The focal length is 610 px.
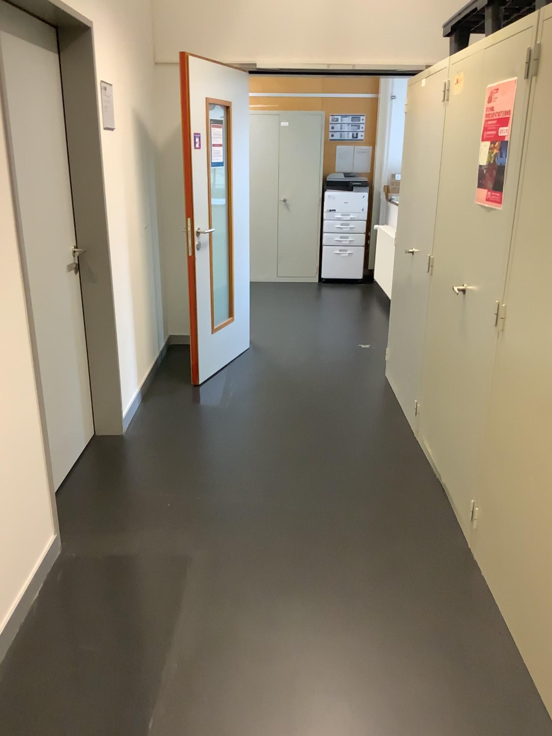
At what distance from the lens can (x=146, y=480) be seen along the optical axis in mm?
2898

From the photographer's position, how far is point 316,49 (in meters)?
4.28

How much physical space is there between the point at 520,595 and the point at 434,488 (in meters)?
0.92

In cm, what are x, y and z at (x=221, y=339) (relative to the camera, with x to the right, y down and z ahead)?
(-38, -15, 439)

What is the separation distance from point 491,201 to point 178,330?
2802mm

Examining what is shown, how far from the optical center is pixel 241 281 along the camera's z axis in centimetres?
467

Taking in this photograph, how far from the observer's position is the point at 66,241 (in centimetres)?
285

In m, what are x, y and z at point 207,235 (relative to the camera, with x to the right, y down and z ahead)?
(-0.44, -0.81, 3.98)

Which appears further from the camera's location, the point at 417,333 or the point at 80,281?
the point at 417,333

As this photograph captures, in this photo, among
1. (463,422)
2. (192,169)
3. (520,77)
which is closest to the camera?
(520,77)

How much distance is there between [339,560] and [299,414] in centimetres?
136

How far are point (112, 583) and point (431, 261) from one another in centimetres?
207

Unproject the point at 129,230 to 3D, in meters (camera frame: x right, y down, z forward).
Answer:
(-0.87, -0.78, 3.65)

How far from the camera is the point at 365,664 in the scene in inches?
73.6

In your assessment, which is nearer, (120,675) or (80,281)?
(120,675)

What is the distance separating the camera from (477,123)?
2355mm

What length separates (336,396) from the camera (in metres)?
3.87

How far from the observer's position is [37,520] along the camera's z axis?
2127 millimetres

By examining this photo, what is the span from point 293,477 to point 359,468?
34cm

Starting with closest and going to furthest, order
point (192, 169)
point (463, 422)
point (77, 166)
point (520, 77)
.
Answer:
point (520, 77) → point (463, 422) → point (77, 166) → point (192, 169)

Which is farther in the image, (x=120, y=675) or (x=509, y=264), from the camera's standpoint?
(x=509, y=264)

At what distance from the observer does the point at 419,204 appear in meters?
3.32

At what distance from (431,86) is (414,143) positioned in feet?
0.99
